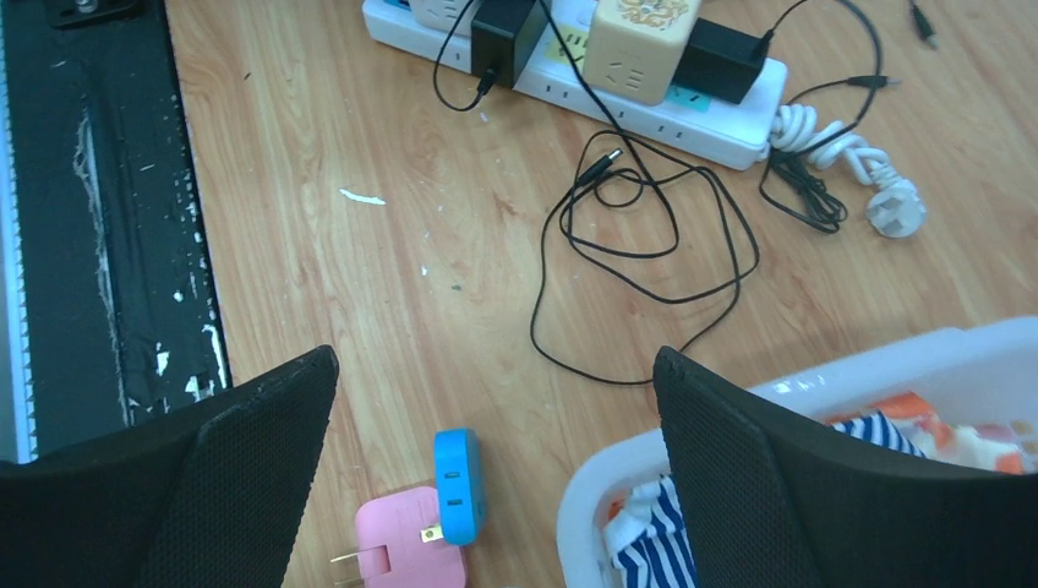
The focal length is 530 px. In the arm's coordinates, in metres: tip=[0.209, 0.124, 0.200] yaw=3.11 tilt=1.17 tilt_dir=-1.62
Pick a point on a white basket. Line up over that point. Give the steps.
White basket: pixel (967, 368)
Spot straight below the gripper: (493, 413)
Gap right in the image ≈ 0.220 m
Gap up in the image ≈ 0.014 m
Image right, in the arm's axes = (cos(yaw), sin(yaw)) = (cos(3.11), sin(3.11)) = (-1.000, 0.032)
Image up, in the arm's axes = (-sin(yaw), cos(yaw)) = (-0.032, -1.000)
Move = gap right · image right + gap up · image up = 0.220 · (-1.000, 0.032) + 0.014 · (-0.032, -1.000) = (-0.220, -0.007) m
New position = tip + move = (0.209, 0.124) + (-0.220, -0.007) = (-0.011, 0.117) m
Distance to move = √((-0.220)² + (-0.007)²) = 0.220 m
Lined up to begin with (within 0.02 m)? 0.220 ≥ 0.02, so no
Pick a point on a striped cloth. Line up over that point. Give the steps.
Striped cloth: pixel (646, 538)
Spot straight below the gripper: (493, 413)
Gap right in the image ≈ 0.071 m
Gap up in the image ≈ -0.061 m
Image right, in the arm's axes = (cos(yaw), sin(yaw)) = (cos(3.11), sin(3.11)) = (-1.000, 0.032)
Image up, in the arm's axes = (-sin(yaw), cos(yaw)) = (-0.032, -1.000)
Move = gap right · image right + gap up · image up = 0.071 · (-1.000, 0.032) + (-0.061) · (-0.032, -1.000) = (-0.069, 0.063) m
New position = tip + move = (0.209, 0.124) + (-0.069, 0.063) = (0.140, 0.187) m
Distance to move = √((-0.069)² + 0.063²) = 0.093 m
Lined up to begin with (within 0.02 m)? 0.093 ≥ 0.02, so no
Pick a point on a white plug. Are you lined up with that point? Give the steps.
White plug: pixel (895, 213)
Spot straight below the gripper: (493, 413)
Gap right in the image ≈ 0.265 m
Gap up in the image ≈ 0.128 m
Image right, in the arm's axes = (cos(yaw), sin(yaw)) = (cos(3.11), sin(3.11)) = (-1.000, 0.032)
Image up, in the arm's axes = (-sin(yaw), cos(yaw)) = (-0.032, -1.000)
Move = gap right · image right + gap up · image up = 0.265 · (-1.000, 0.032) + 0.128 · (-0.032, -1.000) = (-0.269, -0.120) m
New position = tip + move = (0.209, 0.124) + (-0.269, -0.120) = (-0.060, 0.004) m
Distance to move = √((-0.269)² + (-0.120)²) = 0.295 m
Lined up (within 0.02 m)? 0.295 ≥ 0.02, so no
